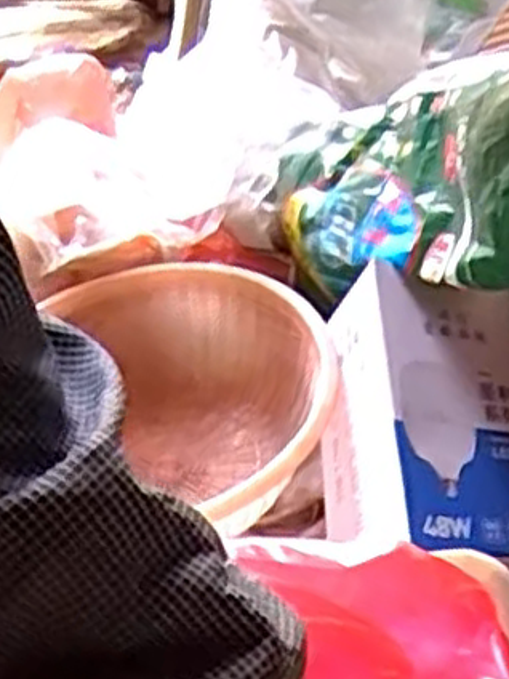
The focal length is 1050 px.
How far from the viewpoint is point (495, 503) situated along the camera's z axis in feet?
2.39

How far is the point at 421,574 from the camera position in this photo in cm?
47.6

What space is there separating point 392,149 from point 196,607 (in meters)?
0.63

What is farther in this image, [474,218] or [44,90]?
[44,90]

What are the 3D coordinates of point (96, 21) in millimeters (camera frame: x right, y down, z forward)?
(-285, -573, 1943)

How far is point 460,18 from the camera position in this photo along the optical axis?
110.9 centimetres

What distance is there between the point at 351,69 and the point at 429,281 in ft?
1.08

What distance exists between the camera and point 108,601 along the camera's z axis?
0.28 m

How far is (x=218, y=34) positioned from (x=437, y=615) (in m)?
0.93

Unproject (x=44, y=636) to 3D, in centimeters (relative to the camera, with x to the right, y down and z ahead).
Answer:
(-5.6, 7.9, 27.7)

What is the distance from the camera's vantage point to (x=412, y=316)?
30.94 inches

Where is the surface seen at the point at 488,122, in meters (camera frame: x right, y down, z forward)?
(0.155, -0.143, 0.705)

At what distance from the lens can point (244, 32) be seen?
1.21m

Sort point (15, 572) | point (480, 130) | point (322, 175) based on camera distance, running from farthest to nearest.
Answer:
point (322, 175)
point (480, 130)
point (15, 572)

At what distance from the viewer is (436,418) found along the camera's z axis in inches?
29.35

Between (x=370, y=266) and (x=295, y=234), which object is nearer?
(x=370, y=266)

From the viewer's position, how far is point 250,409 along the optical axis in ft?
3.12

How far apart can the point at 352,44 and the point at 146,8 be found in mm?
1014

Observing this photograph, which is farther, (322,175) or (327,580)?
(322,175)

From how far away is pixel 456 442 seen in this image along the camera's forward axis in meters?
0.74

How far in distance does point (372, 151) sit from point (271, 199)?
155mm

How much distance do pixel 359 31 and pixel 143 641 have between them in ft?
2.75

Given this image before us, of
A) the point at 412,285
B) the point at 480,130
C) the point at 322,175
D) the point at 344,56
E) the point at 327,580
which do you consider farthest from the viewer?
the point at 344,56
